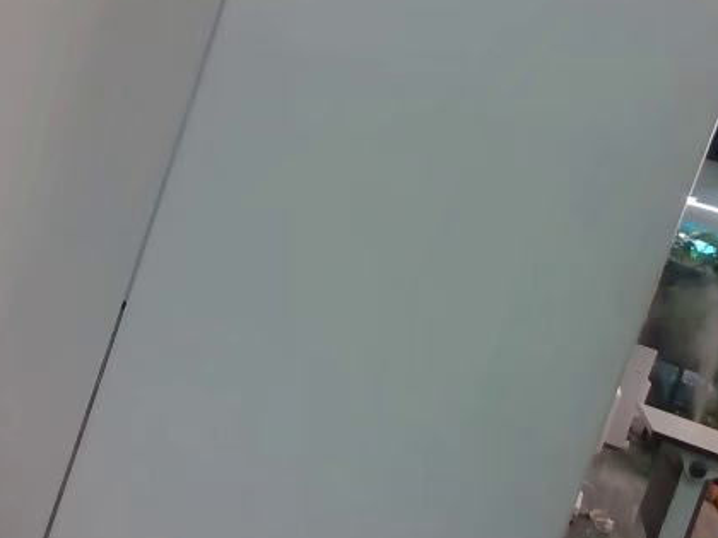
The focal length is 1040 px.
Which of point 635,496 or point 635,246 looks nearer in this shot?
point 635,246

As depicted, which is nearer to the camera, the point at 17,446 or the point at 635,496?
the point at 17,446

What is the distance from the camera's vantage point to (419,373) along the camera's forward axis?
788mm

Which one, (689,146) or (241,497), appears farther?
(241,497)

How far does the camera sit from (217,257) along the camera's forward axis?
0.848 metres

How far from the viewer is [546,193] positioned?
758 mm

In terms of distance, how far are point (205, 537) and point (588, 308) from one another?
361 millimetres

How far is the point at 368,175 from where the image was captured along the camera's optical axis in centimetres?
80.5

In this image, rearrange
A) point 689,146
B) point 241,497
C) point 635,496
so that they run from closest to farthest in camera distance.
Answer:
1. point 689,146
2. point 241,497
3. point 635,496

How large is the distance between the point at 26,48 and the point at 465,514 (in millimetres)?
454

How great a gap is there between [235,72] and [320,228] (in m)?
0.147

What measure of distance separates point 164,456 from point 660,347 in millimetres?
4977

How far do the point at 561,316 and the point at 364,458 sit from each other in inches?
7.35

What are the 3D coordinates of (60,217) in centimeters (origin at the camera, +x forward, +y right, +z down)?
(78.6, -22.5, -3.9)

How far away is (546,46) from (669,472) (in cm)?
317.8

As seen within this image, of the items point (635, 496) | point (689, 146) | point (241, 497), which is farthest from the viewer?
point (635, 496)

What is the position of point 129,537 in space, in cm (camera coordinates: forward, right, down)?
(87.1, -19.4, 22.6)

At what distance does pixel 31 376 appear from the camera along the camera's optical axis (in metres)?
0.817

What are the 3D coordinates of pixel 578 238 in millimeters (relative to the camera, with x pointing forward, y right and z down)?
(749, 157, -22)

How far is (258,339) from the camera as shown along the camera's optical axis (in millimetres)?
834

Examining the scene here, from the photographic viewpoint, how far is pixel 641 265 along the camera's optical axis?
0.733 m

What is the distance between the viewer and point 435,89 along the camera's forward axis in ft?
2.584

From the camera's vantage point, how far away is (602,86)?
2.446 ft
